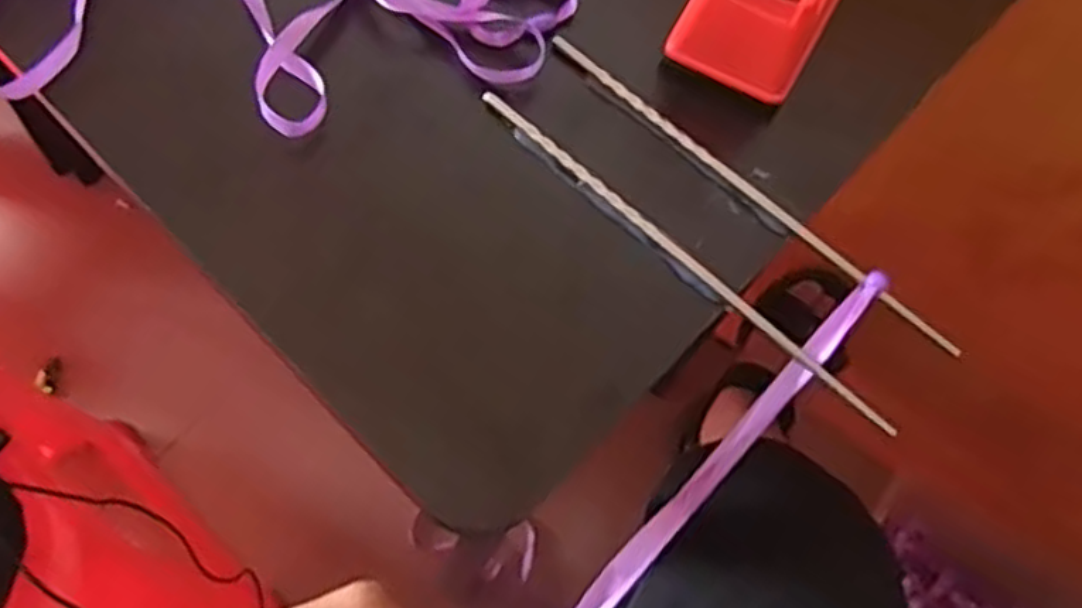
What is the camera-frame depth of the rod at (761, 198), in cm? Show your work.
Opposite edges: (553, 39), (958, 358)
True size across the line of sight ~ 23.2 cm
Size in pixels = sqrt((958 - 553)**2 + (358 - 39)**2) = 516 px
Focal length ~ 910 px
Distance from the camera = focal length * true size / size in pixels = 910 * 23.2 / 516 = 40.9 cm
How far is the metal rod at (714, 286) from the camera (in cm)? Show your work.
Opposite edges: (482, 96), (894, 435)
True size across the line of sight ~ 23.3 cm
Size in pixels = sqrt((894 - 482)**2 + (435 - 96)**2) = 534 px
Distance from the camera = focal length * true size / size in pixels = 910 * 23.3 / 534 = 39.7 cm
